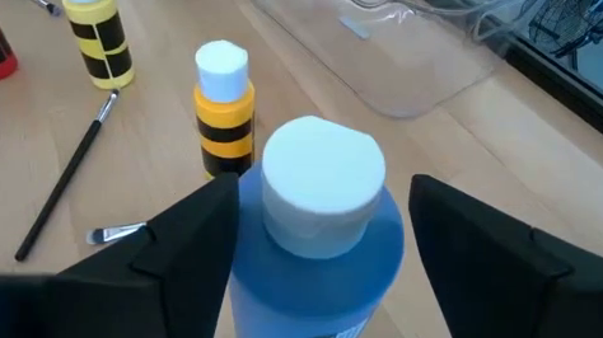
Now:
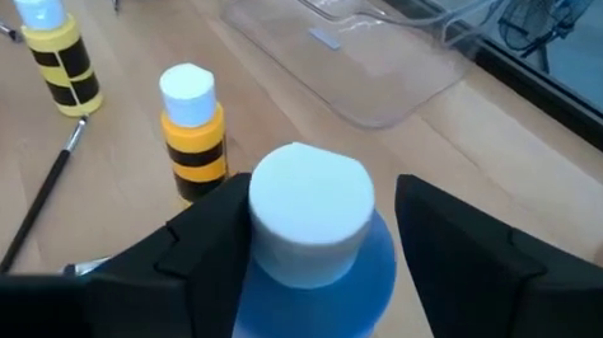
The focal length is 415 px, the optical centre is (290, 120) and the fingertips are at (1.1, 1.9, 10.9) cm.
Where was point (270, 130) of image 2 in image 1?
[295, 111]
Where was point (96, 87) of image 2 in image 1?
[128, 62]
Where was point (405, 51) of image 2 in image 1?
[434, 44]
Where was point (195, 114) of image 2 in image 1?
[228, 90]
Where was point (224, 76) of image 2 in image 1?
[254, 58]
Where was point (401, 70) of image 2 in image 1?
[429, 63]
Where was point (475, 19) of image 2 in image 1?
[508, 15]
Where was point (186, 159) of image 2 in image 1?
[215, 134]
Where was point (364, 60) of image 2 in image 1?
[393, 51]
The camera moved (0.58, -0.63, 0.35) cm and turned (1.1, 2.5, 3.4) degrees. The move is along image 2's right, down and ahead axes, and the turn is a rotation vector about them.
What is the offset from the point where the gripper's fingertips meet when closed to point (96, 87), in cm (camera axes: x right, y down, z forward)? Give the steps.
In image 1: (128, 62)
Lens distortion: small
With the camera's turn undone = (128, 62) rotated by (-1.1, -2.5, -3.4) degrees = (104, 80)
Disparity in x = 104 - 96 = 8 px, too small to triangulate
Depth by eye ≈ 31.8 cm
Right of the camera ≈ -15.0 cm
Down from the camera ≈ -2.6 cm
From the fingertips = (right, down, depth) - fingertips = (-15.0, -2.6, 31.8) - (1.1, 1.9, 10.9) = (-16.1, -4.5, 20.9) cm
Is that point where the fingertips would close? no
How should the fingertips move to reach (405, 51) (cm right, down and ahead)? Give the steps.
In image 1: (434, 44)
Lens distortion: small
With the camera's turn undone = (434, 44) rotated by (-1.1, -2.5, -3.4) degrees = (409, 45)
Disparity in y = 45 - 51 = -6 px, too small to triangulate
Depth by eye ≈ 27.2 cm
Right of the camera = (x - centre x) * depth / focal length = (405 - 290) * 27.2 / 415 = 7.5 cm
Down from the camera = (y - centre y) * depth / focal length = (51 - 120) * 27.2 / 415 = -4.5 cm
From the fingertips = (right, down, depth) - fingertips = (7.5, -4.5, 27.2) - (1.1, 1.9, 10.9) = (6.4, -6.4, 16.3) cm
Is that point where the fingertips would close? no
